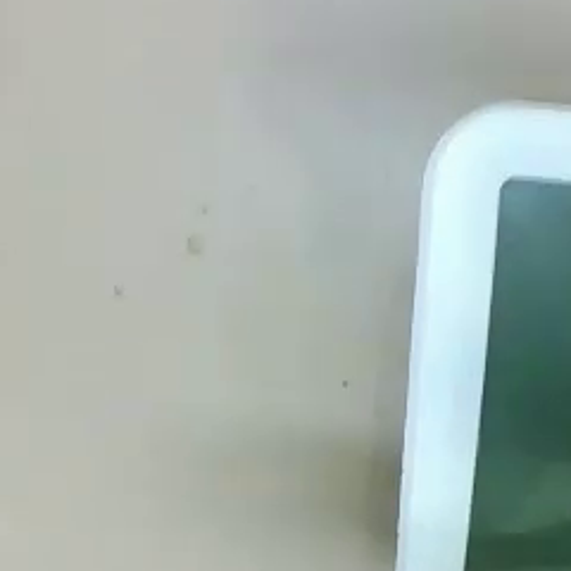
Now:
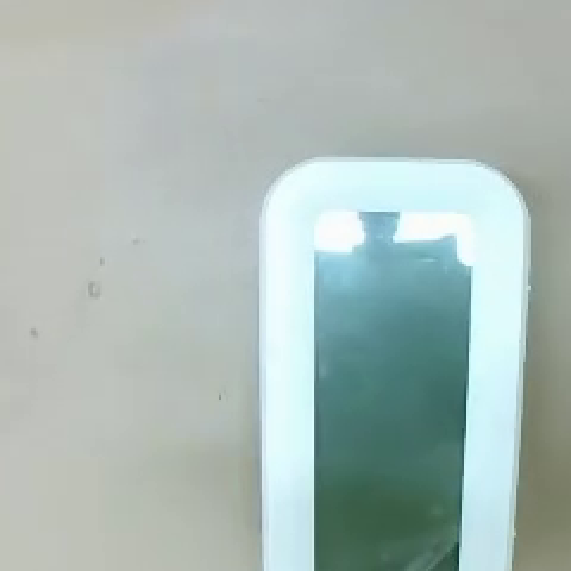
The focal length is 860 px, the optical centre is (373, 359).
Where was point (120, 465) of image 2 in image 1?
[217, 455]
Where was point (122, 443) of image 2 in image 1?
[221, 431]
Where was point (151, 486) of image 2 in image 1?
[254, 483]
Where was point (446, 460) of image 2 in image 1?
out of view
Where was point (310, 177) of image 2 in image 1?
[496, 128]
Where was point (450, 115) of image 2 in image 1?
out of view
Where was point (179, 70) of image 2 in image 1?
out of view
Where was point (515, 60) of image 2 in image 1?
out of view
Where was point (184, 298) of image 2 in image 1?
[307, 260]
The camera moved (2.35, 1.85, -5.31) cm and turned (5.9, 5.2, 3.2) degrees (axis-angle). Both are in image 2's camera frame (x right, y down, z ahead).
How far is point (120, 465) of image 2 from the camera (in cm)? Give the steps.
Same point in image 1: (217, 455)
Lens distortion: too large to triangulate
Depth by eye ≈ 28.4 cm
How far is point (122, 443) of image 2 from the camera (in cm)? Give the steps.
Same point in image 1: (221, 431)
Lens distortion: too large to triangulate
Depth by eye ≈ 28.2 cm
